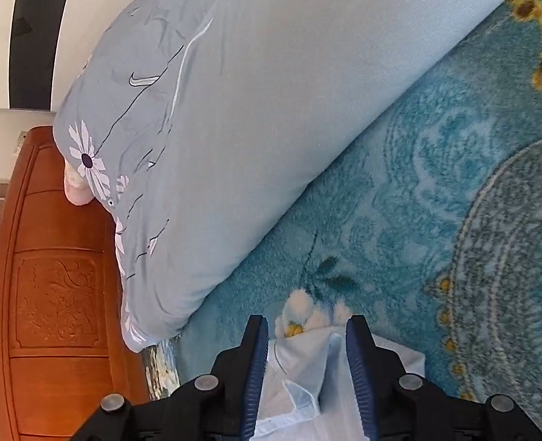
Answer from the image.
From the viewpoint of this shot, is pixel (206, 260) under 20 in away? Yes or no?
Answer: Yes.
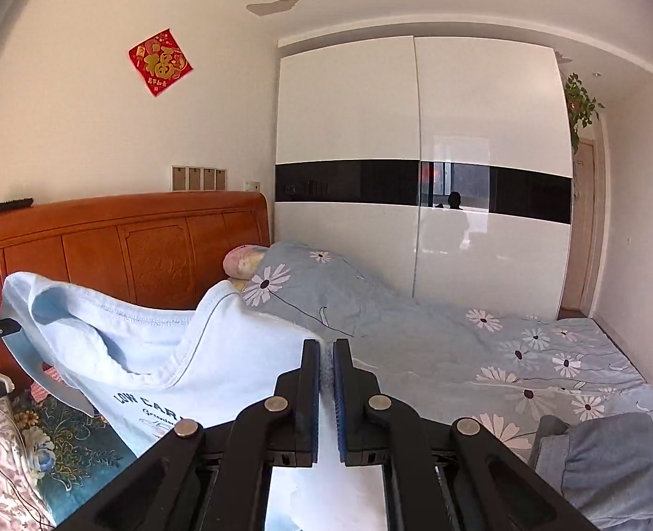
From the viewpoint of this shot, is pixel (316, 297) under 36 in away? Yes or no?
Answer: No.
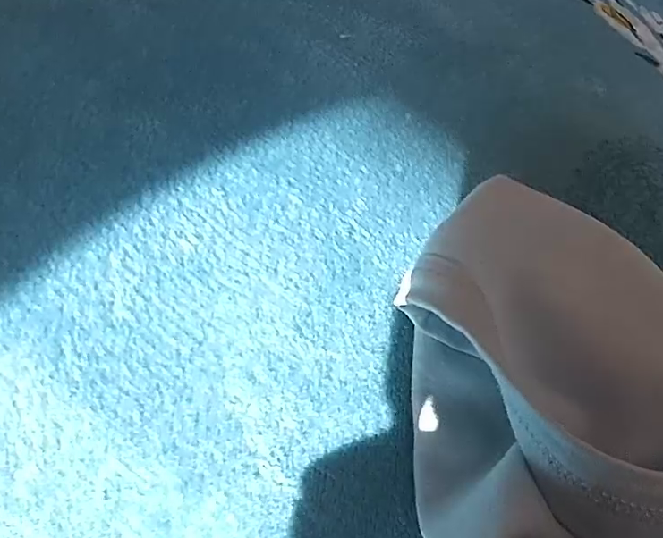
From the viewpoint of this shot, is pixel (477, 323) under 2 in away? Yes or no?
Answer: No.
